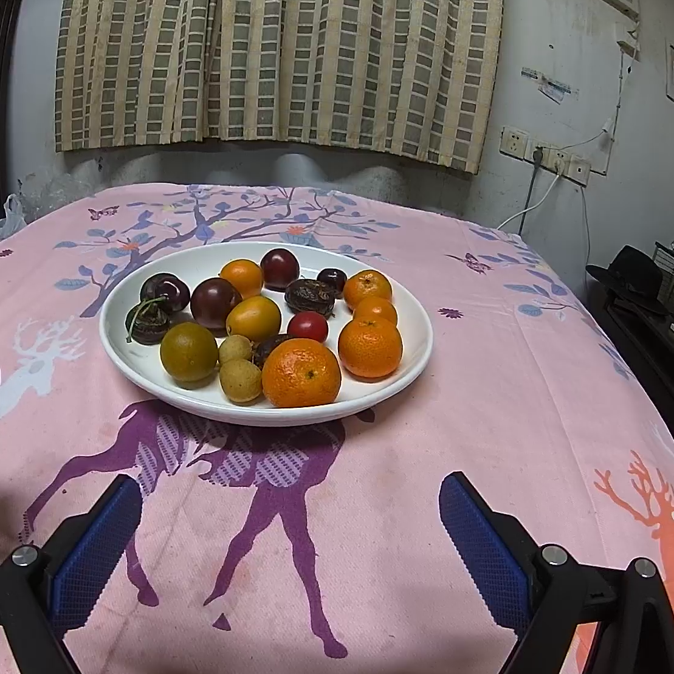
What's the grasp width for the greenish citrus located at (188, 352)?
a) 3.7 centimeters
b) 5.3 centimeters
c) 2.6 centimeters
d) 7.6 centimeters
a) 3.7 centimeters
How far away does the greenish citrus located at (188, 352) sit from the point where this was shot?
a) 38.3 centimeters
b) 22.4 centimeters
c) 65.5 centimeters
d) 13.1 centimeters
b) 22.4 centimeters
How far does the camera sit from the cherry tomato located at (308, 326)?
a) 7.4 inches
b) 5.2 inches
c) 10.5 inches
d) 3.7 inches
c) 10.5 inches
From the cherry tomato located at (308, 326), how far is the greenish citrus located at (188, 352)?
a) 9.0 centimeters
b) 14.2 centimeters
a) 9.0 centimeters
